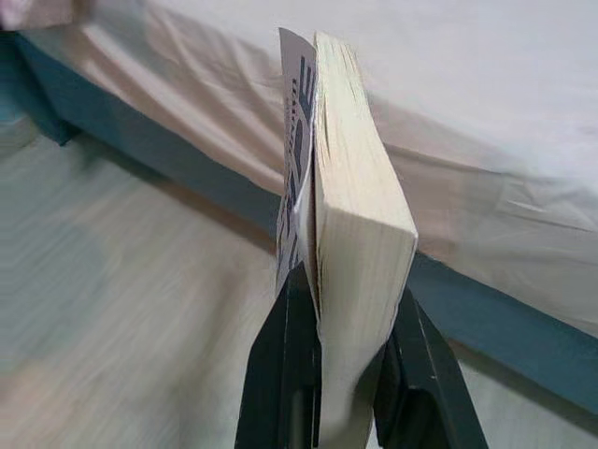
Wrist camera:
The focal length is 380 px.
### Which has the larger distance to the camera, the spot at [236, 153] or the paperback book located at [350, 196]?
spot at [236, 153]

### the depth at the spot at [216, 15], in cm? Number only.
44

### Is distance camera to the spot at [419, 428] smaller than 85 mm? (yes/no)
yes

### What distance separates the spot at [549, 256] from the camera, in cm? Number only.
39

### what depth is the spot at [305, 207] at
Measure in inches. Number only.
3

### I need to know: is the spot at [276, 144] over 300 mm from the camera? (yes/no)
yes

